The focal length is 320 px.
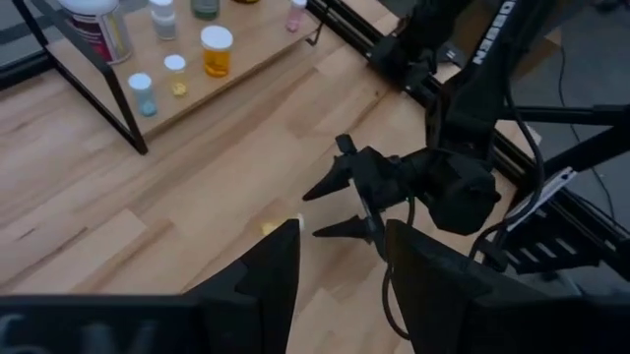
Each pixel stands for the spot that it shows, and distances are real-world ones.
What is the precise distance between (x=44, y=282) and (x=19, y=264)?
0.124 ft

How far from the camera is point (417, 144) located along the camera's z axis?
24.95 inches

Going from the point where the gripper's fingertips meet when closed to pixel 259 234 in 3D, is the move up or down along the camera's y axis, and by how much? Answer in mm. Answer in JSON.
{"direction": "down", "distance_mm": 61}

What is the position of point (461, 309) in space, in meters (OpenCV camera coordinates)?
(0.028, 0.025, 0.061)

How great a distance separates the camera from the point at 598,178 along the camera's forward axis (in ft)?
7.338

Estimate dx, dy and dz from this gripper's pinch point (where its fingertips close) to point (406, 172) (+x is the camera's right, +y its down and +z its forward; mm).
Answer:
(102, -29, 293)

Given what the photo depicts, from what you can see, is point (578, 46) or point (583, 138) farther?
point (578, 46)

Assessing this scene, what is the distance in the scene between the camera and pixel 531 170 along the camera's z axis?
25.88 inches

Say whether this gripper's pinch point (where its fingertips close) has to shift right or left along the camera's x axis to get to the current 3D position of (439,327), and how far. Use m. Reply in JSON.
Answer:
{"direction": "right", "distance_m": 0.017}

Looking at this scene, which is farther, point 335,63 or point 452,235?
point 335,63

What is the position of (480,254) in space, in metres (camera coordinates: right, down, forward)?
(0.294, 0.133, 0.569)

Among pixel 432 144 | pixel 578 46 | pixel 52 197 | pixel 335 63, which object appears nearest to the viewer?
pixel 432 144

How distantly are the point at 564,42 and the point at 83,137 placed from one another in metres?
3.702

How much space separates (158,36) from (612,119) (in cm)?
72.0

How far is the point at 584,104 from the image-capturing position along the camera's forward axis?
2.505 m

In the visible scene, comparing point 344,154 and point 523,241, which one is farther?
point 523,241

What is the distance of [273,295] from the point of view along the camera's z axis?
6.6 cm

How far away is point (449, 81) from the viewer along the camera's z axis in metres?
0.393

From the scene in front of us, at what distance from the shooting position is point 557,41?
85.84 inches

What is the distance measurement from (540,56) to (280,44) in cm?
242.0

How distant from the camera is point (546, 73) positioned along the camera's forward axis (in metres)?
2.553

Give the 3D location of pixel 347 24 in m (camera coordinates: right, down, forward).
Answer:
(0.069, -0.347, 0.705)

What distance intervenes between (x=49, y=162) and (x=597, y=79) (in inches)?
146.13

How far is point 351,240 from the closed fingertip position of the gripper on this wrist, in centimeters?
40.9

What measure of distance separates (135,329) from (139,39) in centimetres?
58.2

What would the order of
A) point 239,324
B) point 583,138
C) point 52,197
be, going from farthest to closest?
point 583,138 > point 52,197 > point 239,324

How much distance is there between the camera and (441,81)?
0.734 meters
